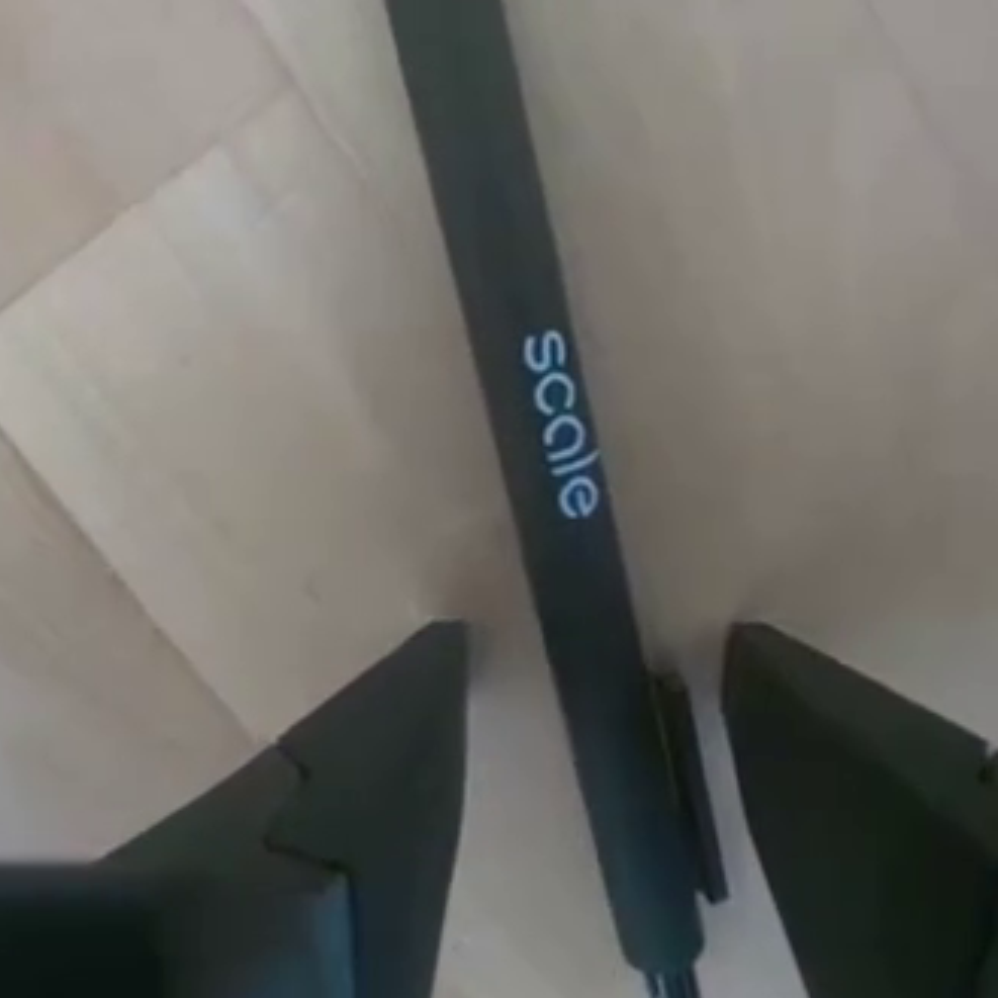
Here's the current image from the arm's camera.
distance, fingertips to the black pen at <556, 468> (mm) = 34
